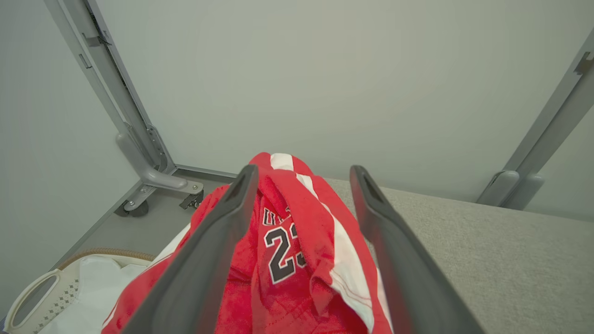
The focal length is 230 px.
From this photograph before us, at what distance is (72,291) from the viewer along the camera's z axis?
45.5 centimetres

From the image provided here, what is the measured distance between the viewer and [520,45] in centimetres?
35.5

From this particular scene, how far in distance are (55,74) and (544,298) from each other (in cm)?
85.1

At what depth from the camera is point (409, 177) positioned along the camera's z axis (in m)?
0.579

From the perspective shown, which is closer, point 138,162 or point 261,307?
point 261,307

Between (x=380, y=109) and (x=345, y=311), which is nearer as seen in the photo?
(x=345, y=311)

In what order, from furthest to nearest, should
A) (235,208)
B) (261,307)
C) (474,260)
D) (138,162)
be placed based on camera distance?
(138,162) → (474,260) → (261,307) → (235,208)

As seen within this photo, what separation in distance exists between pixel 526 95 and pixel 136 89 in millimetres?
915

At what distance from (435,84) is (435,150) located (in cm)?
15.7

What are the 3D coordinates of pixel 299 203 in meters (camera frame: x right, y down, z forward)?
(0.002, 0.031, 0.164)

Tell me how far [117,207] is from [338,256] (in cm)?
73.9

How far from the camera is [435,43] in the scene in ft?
1.280

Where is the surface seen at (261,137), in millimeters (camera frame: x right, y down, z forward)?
(-101, -64, 626)

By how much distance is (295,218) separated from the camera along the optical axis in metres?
0.154

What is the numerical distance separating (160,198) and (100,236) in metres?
0.176

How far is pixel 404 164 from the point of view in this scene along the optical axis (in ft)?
1.838

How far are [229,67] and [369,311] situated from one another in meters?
0.533

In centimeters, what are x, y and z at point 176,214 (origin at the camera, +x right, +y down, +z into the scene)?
(-36.8, 16.4, 68.3)

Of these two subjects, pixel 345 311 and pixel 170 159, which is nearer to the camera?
pixel 345 311

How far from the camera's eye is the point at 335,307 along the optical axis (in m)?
0.137

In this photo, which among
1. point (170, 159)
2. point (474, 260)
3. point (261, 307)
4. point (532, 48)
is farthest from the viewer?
point (170, 159)

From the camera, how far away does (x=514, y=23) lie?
13.43 inches

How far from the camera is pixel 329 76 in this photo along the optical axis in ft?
1.563
